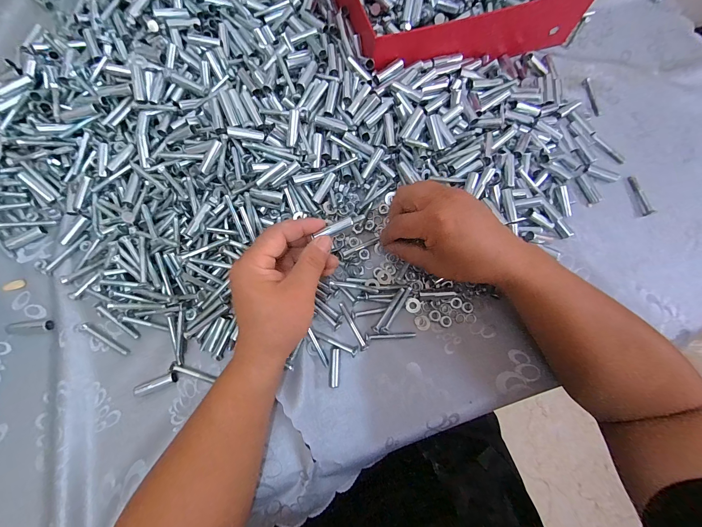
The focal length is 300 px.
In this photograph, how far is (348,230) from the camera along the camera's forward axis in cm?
35.7

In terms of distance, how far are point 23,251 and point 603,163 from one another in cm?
70.5

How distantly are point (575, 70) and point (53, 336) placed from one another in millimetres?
726

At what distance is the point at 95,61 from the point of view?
37.4cm

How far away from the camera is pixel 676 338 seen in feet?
1.163

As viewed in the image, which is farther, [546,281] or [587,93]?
[587,93]

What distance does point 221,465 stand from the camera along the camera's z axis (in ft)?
0.778

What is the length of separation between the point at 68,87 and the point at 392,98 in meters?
0.387

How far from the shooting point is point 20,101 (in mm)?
350

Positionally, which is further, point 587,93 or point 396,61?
point 587,93

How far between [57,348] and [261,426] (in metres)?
0.239

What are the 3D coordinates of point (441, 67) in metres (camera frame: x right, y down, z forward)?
(0.114, -0.248, 0.383)

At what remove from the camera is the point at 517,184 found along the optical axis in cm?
36.1

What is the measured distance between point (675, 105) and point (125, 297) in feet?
2.424

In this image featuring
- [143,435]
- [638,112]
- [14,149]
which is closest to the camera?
[143,435]

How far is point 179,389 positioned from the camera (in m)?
0.315

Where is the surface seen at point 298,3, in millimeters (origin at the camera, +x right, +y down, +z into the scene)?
(-72, -353, 411)

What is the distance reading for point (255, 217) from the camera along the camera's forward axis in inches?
13.48

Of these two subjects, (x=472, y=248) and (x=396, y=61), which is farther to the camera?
(x=396, y=61)

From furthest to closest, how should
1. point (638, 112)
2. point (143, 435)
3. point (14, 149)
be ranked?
point (638, 112), point (14, 149), point (143, 435)

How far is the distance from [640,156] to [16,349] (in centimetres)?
76.5

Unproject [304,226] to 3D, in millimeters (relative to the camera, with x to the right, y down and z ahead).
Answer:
(-42, -33, 270)

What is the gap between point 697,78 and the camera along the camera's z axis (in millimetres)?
427
